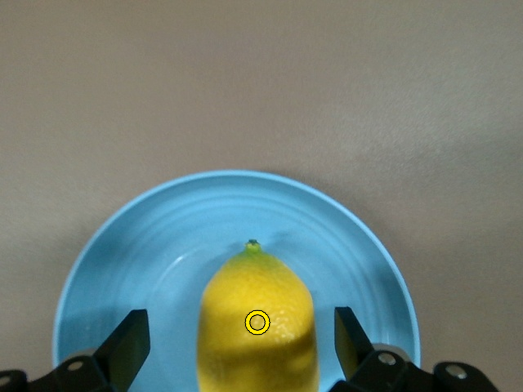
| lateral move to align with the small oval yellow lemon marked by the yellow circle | 0.8 centimetres right. |
